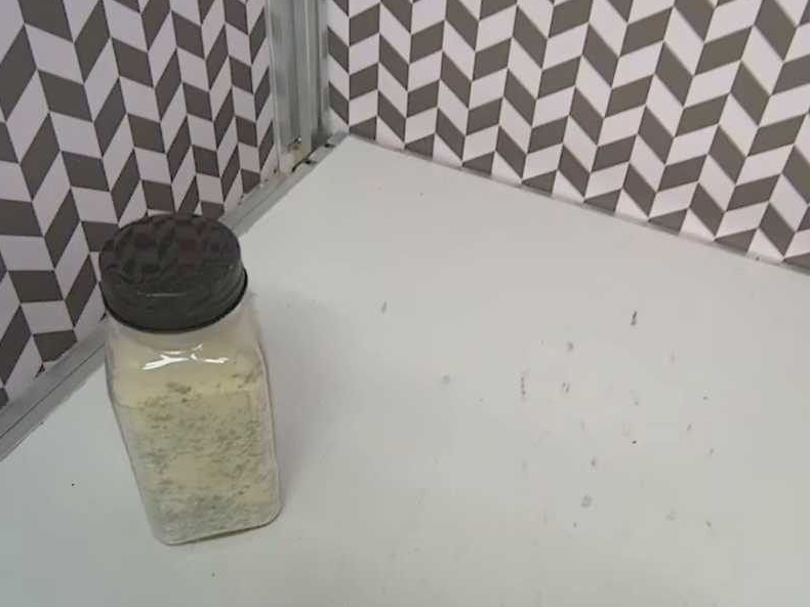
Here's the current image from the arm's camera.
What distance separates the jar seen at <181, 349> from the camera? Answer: The camera is 23 cm from the jar seen at <181, 349>.
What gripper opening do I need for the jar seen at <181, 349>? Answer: Looks like 5 cm.
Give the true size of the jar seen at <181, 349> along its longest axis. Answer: My estimate is 12 cm.
